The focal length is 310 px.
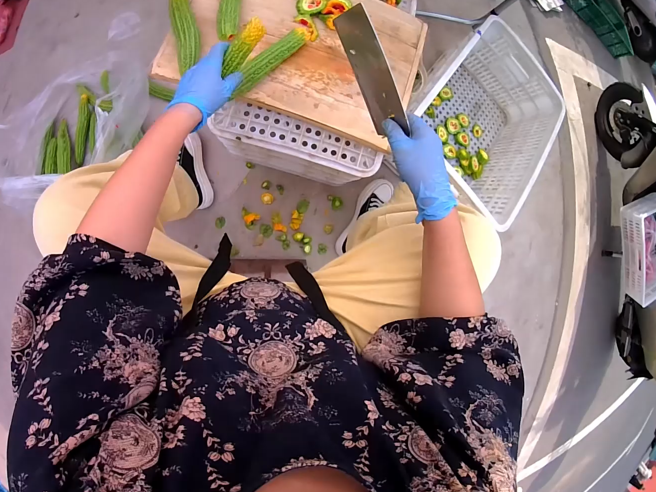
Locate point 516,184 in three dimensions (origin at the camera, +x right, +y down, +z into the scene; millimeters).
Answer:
(520, -165, 712)

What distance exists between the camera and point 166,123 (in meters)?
0.293

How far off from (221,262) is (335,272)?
196 mm

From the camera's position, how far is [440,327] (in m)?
0.337

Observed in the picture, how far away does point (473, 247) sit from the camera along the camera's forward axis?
443 mm

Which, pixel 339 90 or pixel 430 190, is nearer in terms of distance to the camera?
pixel 430 190

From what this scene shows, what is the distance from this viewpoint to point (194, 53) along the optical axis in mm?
439

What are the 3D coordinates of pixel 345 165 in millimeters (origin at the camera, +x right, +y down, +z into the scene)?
(37, -155, 583)

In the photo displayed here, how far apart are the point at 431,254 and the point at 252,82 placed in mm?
410

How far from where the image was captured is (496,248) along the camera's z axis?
17.31 inches

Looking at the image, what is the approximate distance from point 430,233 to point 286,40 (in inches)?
16.47

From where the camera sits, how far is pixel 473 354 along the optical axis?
0.323 meters

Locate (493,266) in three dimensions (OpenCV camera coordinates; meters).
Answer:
(0.270, 0.031, 0.444)

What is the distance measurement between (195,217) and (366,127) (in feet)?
1.923

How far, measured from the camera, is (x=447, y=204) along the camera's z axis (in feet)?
1.104

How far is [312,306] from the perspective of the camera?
0.421 m

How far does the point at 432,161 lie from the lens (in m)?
0.336

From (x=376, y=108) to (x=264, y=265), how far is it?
594mm

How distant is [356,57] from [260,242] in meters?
0.639
